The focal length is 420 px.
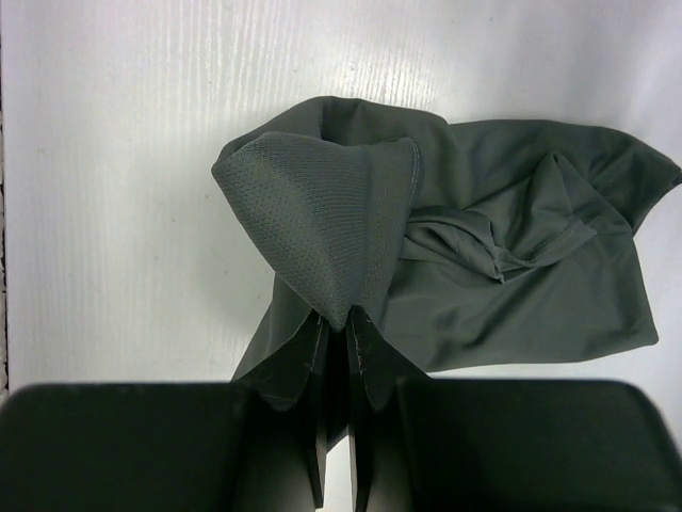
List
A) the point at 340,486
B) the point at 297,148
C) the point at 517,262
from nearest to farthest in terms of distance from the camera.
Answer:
the point at 297,148 < the point at 517,262 < the point at 340,486

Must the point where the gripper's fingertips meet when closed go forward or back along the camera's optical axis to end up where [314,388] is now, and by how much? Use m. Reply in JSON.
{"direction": "back", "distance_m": 0.062}

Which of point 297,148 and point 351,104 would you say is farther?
point 351,104

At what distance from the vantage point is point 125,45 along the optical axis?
0.724ft

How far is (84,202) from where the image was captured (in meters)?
0.24

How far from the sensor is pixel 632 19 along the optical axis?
283 millimetres

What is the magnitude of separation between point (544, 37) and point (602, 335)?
0.22m

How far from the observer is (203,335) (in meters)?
0.27

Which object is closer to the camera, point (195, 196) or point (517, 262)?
point (195, 196)

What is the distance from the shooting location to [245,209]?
0.12 metres

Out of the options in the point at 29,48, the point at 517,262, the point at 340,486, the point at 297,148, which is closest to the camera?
the point at 297,148

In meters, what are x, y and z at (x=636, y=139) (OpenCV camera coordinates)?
(0.216, -0.083, 0.299)

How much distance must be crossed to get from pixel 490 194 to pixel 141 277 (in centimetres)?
23.1

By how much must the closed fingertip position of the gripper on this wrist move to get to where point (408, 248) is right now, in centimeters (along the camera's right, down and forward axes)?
(4.6, -2.5, 12.3)

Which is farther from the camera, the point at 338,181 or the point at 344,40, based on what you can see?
the point at 344,40

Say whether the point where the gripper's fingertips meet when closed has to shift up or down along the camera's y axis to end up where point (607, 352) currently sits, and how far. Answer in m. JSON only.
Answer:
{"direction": "down", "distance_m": 0.055}

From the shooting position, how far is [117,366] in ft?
0.87

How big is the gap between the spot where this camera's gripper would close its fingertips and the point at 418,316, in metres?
0.15

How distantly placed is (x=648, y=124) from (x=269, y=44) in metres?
0.28

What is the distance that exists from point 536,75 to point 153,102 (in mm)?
242

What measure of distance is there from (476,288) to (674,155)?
0.20 meters

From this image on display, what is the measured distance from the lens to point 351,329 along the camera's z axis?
11.5cm

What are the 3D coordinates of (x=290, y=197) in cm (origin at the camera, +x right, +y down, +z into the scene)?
(-1.4, -1.7, 12.4)

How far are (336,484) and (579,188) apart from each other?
0.940ft

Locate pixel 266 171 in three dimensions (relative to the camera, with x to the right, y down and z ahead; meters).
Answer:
(-0.020, -0.024, 0.122)

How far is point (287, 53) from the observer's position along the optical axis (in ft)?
0.79

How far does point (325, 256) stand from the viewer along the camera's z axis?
130 mm
